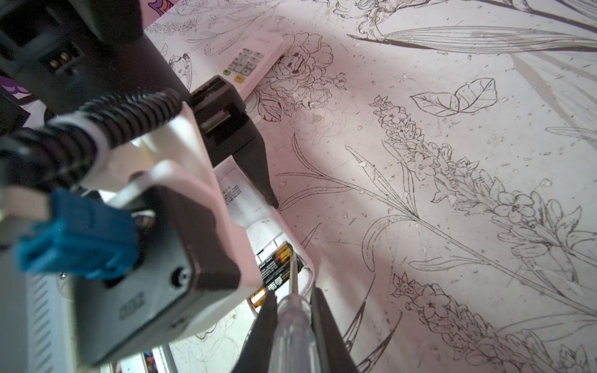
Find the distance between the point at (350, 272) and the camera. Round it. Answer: ~16cm.
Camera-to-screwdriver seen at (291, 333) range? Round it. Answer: ~7cm.
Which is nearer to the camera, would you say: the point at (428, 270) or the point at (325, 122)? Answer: The point at (428, 270).
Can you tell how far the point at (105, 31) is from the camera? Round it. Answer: ~9cm.
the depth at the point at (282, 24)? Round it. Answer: ~30cm.
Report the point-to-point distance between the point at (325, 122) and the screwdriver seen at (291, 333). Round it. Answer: ~18cm.
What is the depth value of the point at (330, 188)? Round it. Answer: ~19cm.
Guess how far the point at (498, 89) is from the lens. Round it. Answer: ~18cm.
